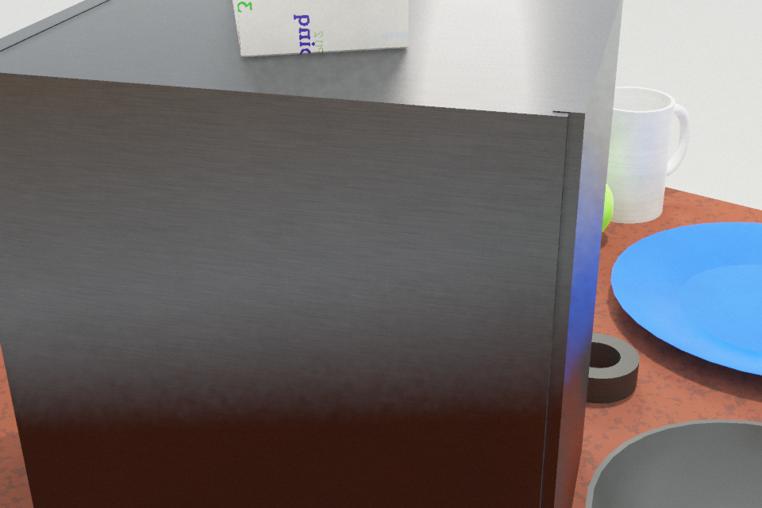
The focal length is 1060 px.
Measure the point at (298,274) to the mug at (643,152), straight line.
(A) 557 mm
(B) 921 mm
(A) 557 mm
Find the depth of the mug at (643,152).
(A) 888 mm
(B) 1869 mm
(A) 888 mm
Measure how much further back the point at (97,262) is relative to the point at (408,97).
(A) 59 mm
(B) 119 mm
(C) 29 mm
(A) 59 mm
Depth reading at the point at (86,444)?
(A) 935 mm
(B) 3699 mm
(C) 470 mm
(D) 1860 mm
(C) 470 mm
How far into the scene is the point at (172,399), counting from the camera?
(A) 207 mm
(B) 445 mm
(B) 445 mm
depth of the point at (66,479) relative to the point at (298,274), how much more
(A) 83 mm
(B) 55 mm
(A) 83 mm
